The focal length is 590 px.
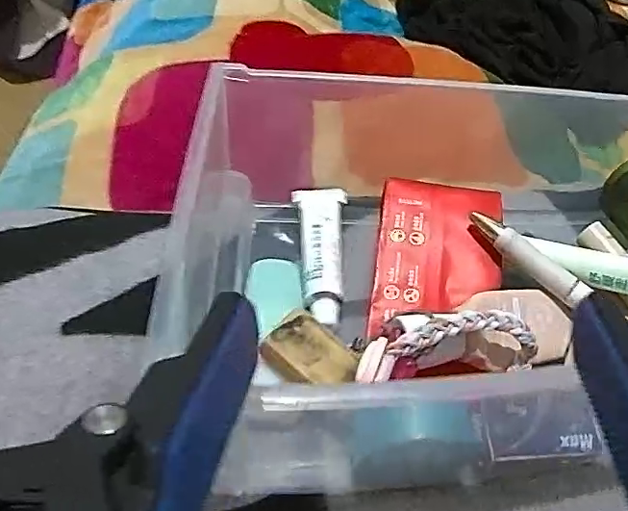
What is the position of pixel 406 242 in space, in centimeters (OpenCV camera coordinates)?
(3.9, -0.5, 24.8)

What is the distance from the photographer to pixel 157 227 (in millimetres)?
280

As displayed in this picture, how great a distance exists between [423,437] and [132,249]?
165mm

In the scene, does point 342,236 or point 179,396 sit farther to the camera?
point 342,236

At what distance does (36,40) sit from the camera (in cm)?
77.6

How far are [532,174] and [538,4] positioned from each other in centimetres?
46.7

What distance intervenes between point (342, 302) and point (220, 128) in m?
0.09

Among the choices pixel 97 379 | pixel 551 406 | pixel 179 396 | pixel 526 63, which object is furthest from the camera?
pixel 526 63

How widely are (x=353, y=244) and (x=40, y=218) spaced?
0.16 meters

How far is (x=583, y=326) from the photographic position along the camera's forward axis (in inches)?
4.12

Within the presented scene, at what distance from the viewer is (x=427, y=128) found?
0.859 feet

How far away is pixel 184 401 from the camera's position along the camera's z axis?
87 millimetres

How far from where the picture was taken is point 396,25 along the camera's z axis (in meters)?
0.67

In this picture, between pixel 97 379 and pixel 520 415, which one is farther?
pixel 97 379

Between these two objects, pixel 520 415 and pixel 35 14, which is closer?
pixel 520 415

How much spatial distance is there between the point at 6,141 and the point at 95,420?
722 mm

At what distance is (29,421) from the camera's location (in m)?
0.20

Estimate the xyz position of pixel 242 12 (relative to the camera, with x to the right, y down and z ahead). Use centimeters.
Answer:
(-7.8, -24.2, 56.2)

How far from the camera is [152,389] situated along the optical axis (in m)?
0.09

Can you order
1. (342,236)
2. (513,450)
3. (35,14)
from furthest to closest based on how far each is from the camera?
(35,14)
(342,236)
(513,450)

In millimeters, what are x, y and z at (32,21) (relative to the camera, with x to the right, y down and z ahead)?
(-436, -321, 763)

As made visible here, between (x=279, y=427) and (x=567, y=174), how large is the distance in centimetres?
21.6

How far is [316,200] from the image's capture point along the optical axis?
0.28 meters
